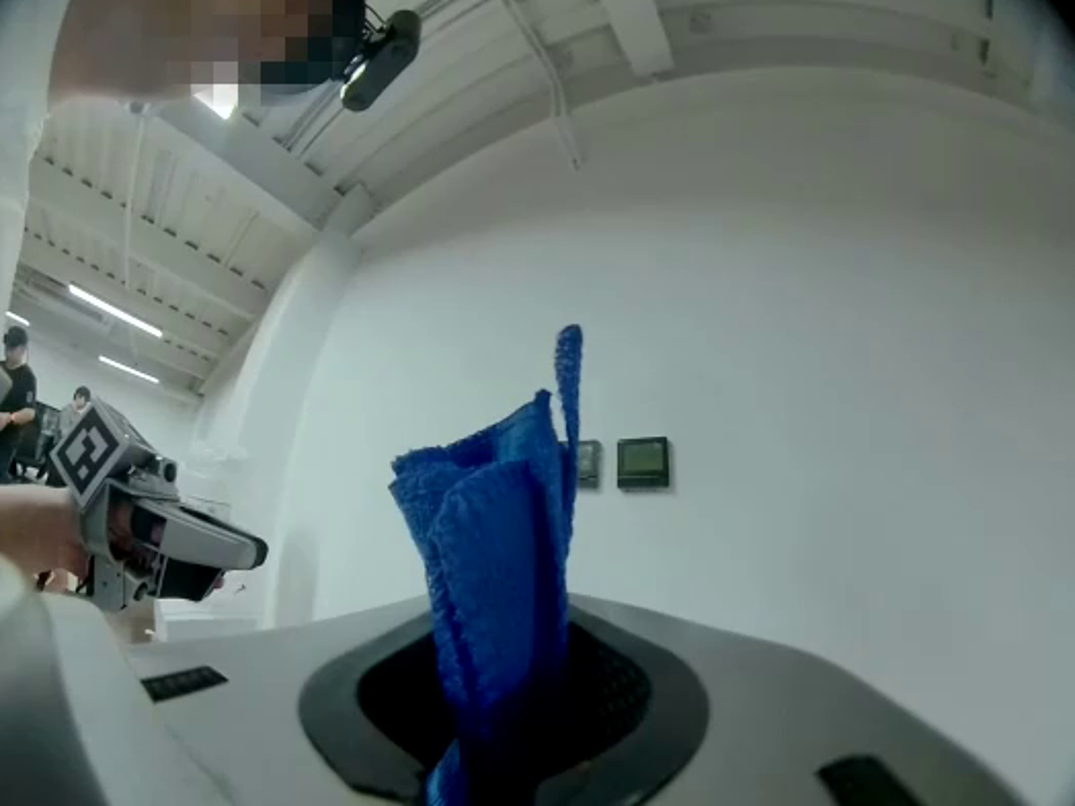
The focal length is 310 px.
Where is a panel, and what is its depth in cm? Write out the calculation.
Pixel: (645, 460)
Endpoints: (644, 437), (644, 489)
Span in the image = 489 − 437 = 52 px
Actual span ≈ 8.6 cm
Distance = focal length × actual span / span in the image = 310 × 8.6 / 52 = 51.3 cm
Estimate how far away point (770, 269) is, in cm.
46.9
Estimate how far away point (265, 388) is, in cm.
111.8
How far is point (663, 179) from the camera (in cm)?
66.3
